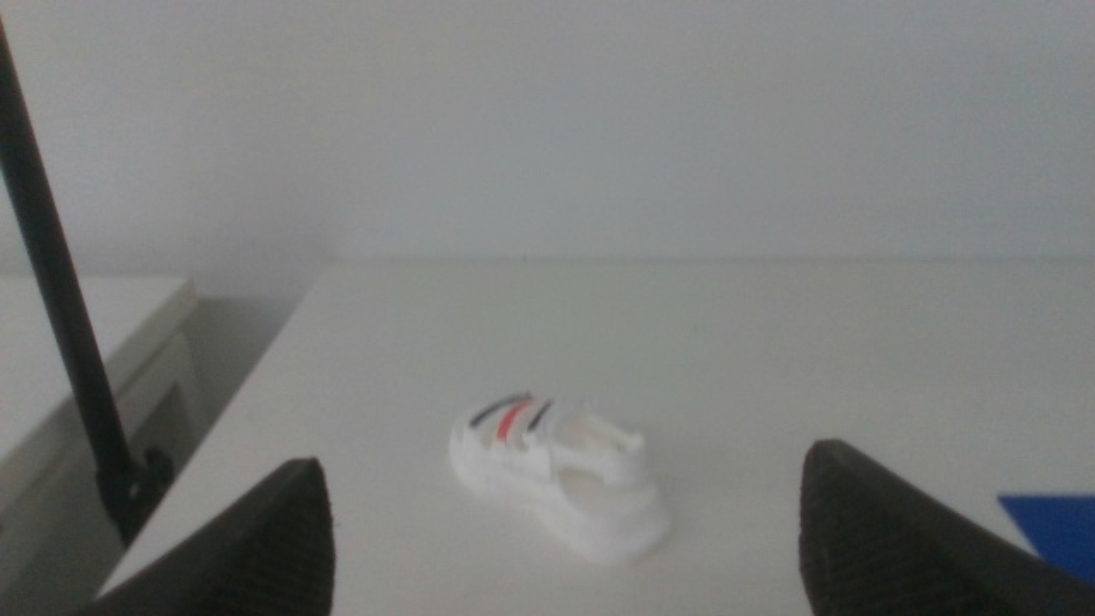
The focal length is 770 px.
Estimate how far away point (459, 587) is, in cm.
33.1
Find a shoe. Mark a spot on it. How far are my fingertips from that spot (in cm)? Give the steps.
Where the fingertips would meet: pixel (580, 498), depth ≈ 11.9 cm
Shoe: pixel (560, 476), depth ≈ 36.1 cm
Ahead = object depth - fingertip depth = 36.1 - 11.9 = 24.2 cm
Right of the fingertips ≈ -0.2 cm
Down from the fingertips ≈ 4.8 cm
Total distance = sqrt(ahead^2 + right^2 + down^2) = sqrt(24.2^2 + (-0.2)^2 + 4.8^2) = 24.7 cm
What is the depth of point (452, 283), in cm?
62.7
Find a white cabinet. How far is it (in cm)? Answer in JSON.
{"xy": [31, 373], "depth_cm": 50.8}
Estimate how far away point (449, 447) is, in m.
0.406
